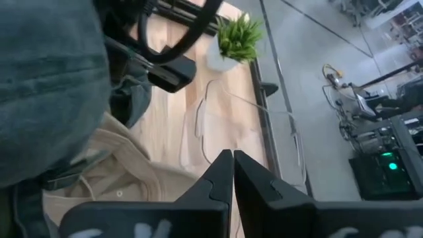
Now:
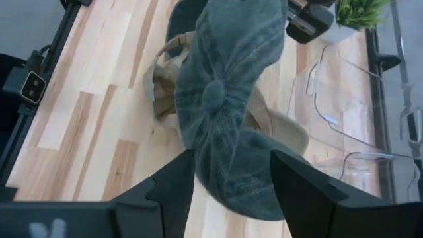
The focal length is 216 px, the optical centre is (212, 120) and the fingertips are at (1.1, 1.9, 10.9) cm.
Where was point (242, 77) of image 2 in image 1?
out of view
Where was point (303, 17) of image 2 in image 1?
[162, 67]
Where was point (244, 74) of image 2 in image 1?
out of view
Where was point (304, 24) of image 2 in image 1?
[165, 74]
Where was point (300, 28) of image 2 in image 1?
[162, 78]
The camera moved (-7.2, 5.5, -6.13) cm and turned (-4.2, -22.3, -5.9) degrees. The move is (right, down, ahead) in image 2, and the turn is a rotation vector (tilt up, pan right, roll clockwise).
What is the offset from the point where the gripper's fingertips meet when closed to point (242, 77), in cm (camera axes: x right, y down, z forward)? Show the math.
Same point in image 1: out of view, so can't triangulate
Depth ~ 11.3 cm
Right of the camera = (x - centre x) * depth / focal length = (242 - 212) * 11.3 / 216 = 1.6 cm
Down from the camera = (y - centre y) * depth / focal length = (77 - 120) * 11.3 / 216 = -2.2 cm
From the fingertips = (right, down, depth) - fingertips = (1.6, -2.2, 11.3) - (1.1, 1.9, 10.9) = (0.5, -4.1, 0.4) cm
Is that point where the fingertips would close? no
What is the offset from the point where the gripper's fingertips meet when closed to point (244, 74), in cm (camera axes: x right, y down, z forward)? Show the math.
Same point in image 1: out of view, so can't triangulate
Depth ~ 11.3 cm
Right of the camera = (x - centre x) * depth / focal length = (244 - 212) * 11.3 / 216 = 1.7 cm
Down from the camera = (y - centre y) * depth / focal length = (74 - 120) * 11.3 / 216 = -2.4 cm
From the fingertips = (right, down, depth) - fingertips = (1.7, -2.4, 11.3) - (1.1, 1.9, 10.9) = (0.6, -4.3, 0.4) cm
Is that point where the fingertips would close? no
